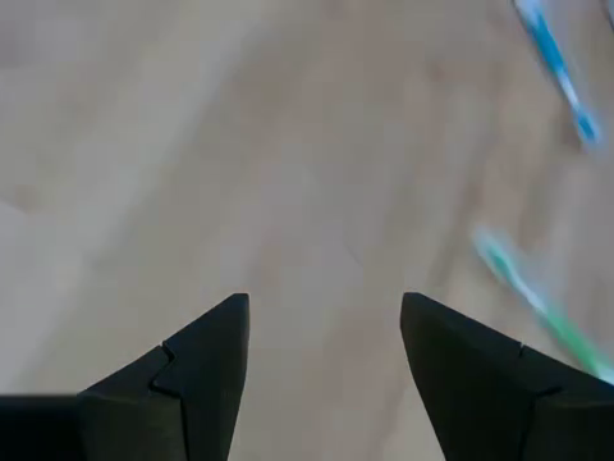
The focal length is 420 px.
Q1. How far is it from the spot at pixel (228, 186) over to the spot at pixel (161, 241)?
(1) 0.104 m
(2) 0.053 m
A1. (2)

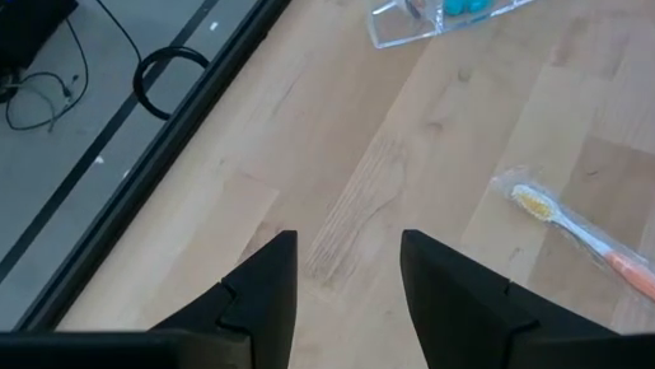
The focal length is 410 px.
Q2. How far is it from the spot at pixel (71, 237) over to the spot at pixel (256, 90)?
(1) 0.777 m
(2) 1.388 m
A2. (2)

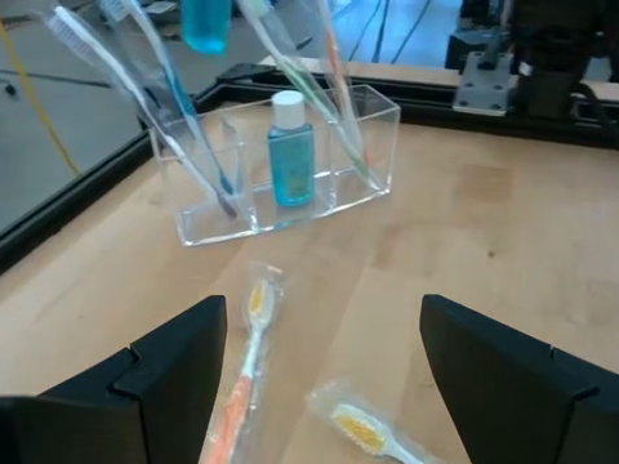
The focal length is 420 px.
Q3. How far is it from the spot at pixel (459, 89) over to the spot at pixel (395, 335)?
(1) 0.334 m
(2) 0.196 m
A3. (1)

